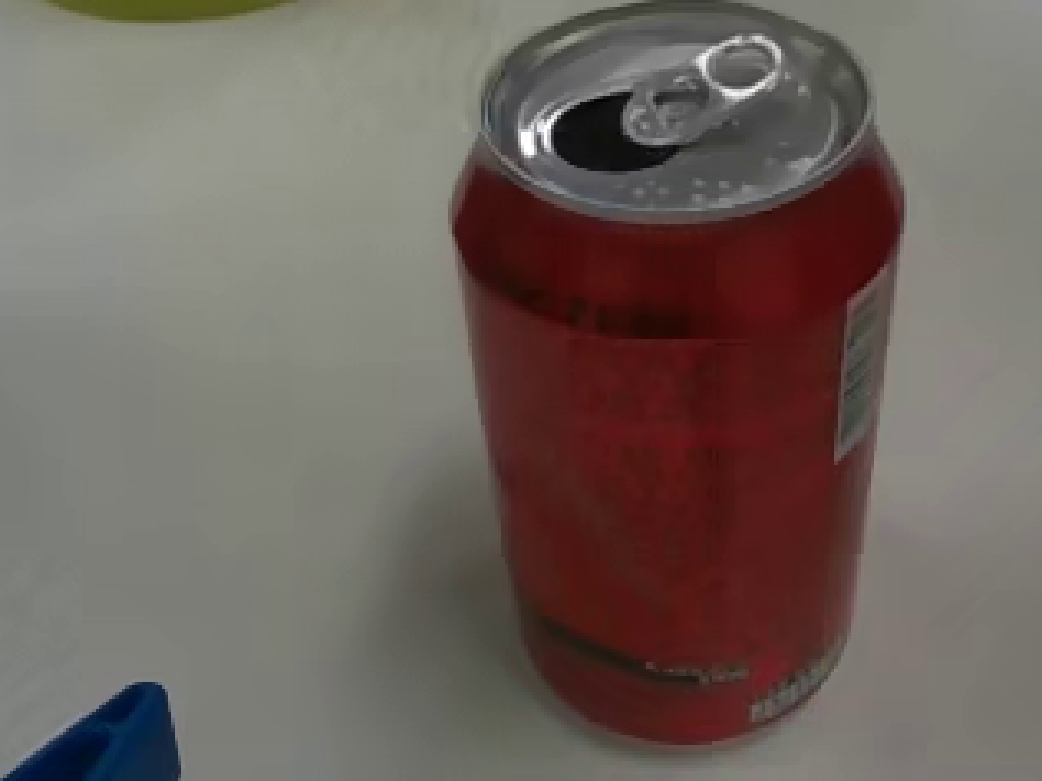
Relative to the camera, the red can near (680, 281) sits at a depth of 16.7 centimeters.
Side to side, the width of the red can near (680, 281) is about 6.2 centimeters.
